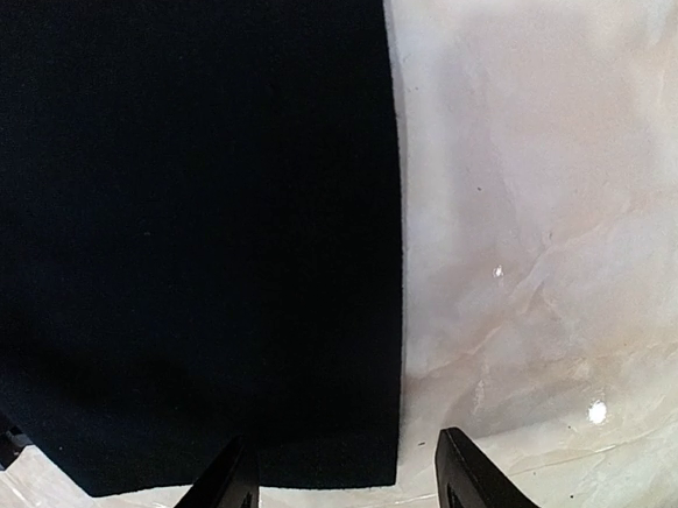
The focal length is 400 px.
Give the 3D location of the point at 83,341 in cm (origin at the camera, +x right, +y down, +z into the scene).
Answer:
(-6.6, 2.3, 8.7)

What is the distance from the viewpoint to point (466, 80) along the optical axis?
0.07 metres

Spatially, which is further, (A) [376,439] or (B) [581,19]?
(A) [376,439]

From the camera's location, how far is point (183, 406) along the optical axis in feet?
0.30

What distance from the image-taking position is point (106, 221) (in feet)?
0.26

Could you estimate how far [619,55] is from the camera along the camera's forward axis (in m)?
0.06

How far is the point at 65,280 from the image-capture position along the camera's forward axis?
0.268 ft

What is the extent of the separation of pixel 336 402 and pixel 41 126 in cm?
9.8

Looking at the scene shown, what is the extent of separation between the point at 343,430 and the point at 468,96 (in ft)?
0.27

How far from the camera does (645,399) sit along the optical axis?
0.09 meters

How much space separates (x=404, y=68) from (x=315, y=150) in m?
0.02

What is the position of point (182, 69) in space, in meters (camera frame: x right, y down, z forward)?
(-0.031, -0.036, 0.068)

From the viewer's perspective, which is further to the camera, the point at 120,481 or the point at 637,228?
the point at 120,481

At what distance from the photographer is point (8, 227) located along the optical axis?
3.19 inches

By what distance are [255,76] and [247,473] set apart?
0.296 ft

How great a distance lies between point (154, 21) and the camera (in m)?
0.06

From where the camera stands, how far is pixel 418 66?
0.07m

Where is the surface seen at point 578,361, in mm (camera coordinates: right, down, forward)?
(59, 27, 84)

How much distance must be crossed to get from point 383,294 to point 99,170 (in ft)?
0.22

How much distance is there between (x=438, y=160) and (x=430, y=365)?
4.6 centimetres

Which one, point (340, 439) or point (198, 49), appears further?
point (340, 439)
